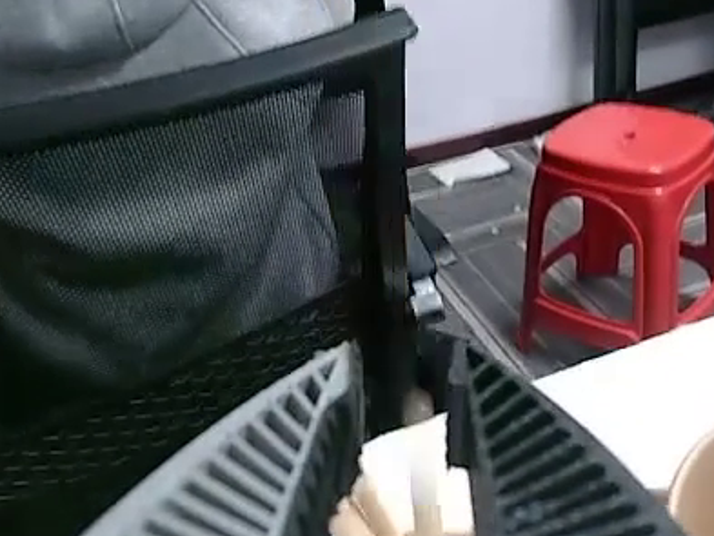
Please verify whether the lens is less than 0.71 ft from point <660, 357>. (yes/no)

No

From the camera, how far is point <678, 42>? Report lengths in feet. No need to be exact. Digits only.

7

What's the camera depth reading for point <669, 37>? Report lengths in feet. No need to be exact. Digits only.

6

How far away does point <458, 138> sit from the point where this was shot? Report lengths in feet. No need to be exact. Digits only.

7

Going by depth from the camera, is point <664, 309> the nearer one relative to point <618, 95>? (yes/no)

Yes

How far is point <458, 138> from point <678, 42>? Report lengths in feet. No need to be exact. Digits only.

2

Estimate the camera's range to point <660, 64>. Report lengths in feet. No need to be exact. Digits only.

7

